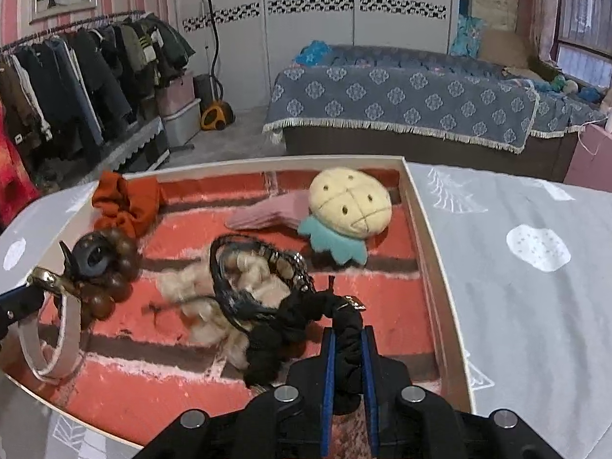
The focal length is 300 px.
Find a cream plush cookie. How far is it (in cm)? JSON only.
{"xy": [350, 208], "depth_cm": 19.7}
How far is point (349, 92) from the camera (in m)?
1.190
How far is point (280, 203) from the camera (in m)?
0.224
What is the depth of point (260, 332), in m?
0.135
